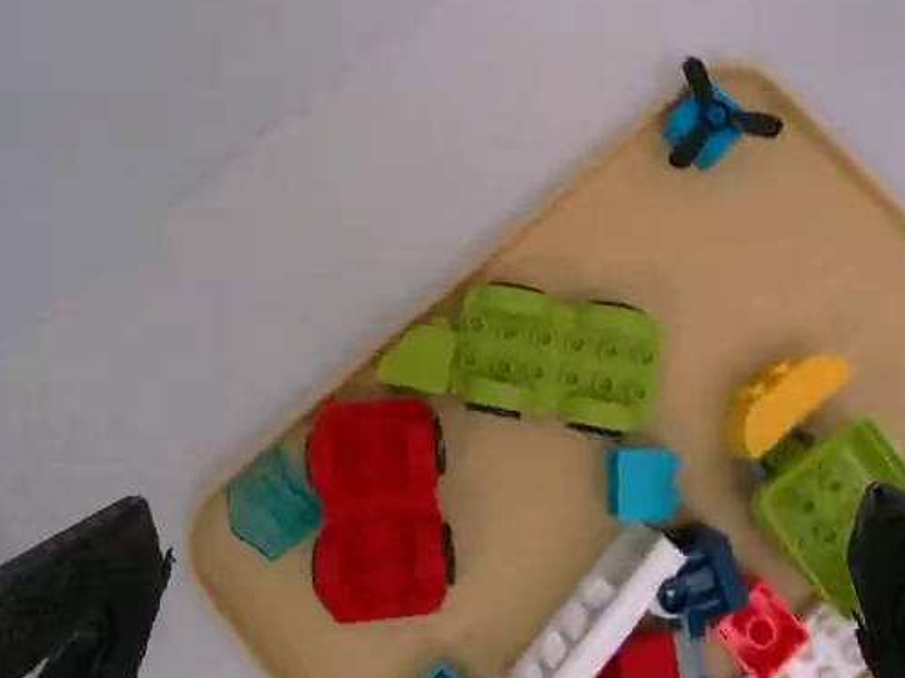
Q1. Would cropping away the right half of the photo leave the green tub block seen at (836, 498) in it?
A1. no

Q2. Nudging the yellow rounded block seen at (787, 402) so it sits nearer the image's vertical centre line means moving it which way, left or right?
A2. left

Q3. If the camera swivels sideways, in which direction, right or left, does the yellow rounded block seen at (787, 402) get centred before it is lost?
A3. right

